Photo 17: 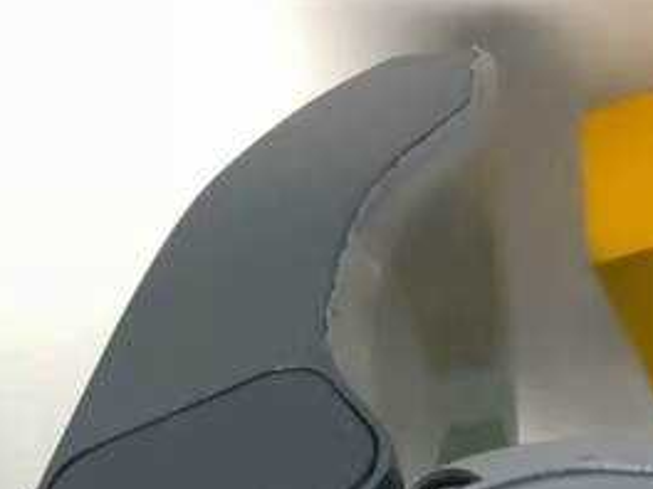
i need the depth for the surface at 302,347 0.079m.
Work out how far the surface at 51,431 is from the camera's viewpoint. 0.246m.
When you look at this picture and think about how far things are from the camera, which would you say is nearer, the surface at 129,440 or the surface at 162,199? The surface at 129,440.
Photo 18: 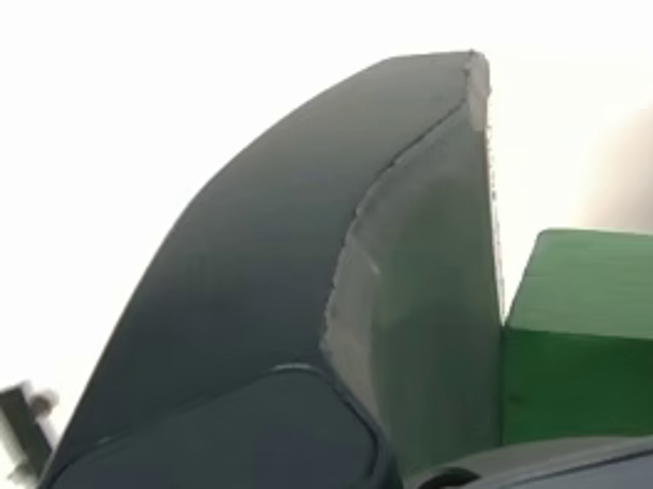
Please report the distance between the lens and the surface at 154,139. 0.334m.
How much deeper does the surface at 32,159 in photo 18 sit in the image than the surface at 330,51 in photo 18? 0.049m.
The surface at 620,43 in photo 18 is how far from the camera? 0.272m.
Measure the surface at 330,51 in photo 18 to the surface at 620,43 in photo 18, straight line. 0.090m.
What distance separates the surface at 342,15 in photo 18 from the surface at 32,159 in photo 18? 0.125m.
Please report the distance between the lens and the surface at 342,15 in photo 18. 0.299m.
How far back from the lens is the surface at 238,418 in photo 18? 0.075m.
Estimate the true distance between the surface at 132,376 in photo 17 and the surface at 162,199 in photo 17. 0.113m.
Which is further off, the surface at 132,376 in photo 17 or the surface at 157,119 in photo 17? The surface at 157,119 in photo 17.
